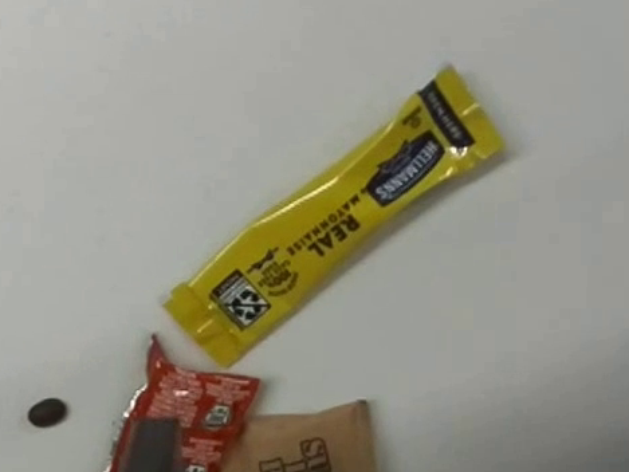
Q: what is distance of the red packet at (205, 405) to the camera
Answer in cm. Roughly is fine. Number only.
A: 29
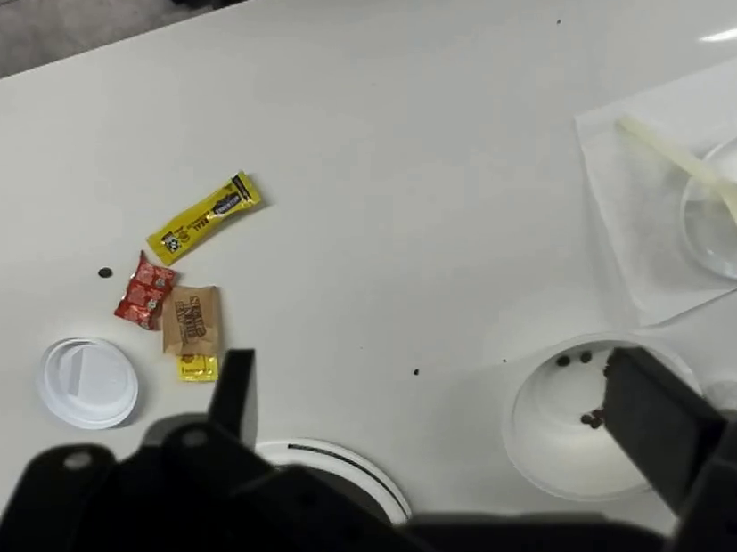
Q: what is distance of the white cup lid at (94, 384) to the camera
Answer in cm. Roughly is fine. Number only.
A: 58
